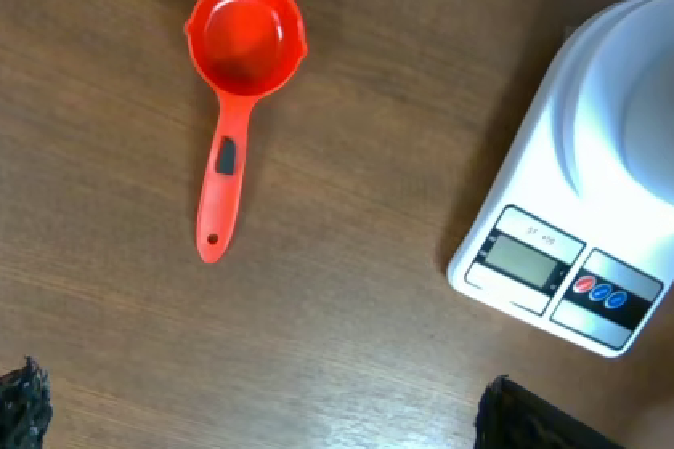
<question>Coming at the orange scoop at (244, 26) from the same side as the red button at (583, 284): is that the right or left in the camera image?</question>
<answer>Right</answer>
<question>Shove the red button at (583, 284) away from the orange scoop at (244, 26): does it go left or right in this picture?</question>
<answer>Right</answer>
